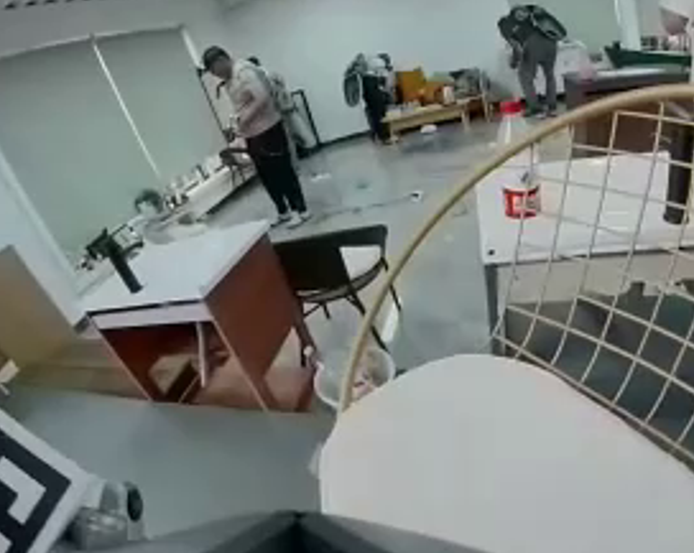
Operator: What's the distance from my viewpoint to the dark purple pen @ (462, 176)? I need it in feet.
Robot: I can't spot any dark purple pen.
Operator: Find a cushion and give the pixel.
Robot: (549, 475)
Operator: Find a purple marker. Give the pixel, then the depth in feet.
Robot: There isn't a purple marker in this view.
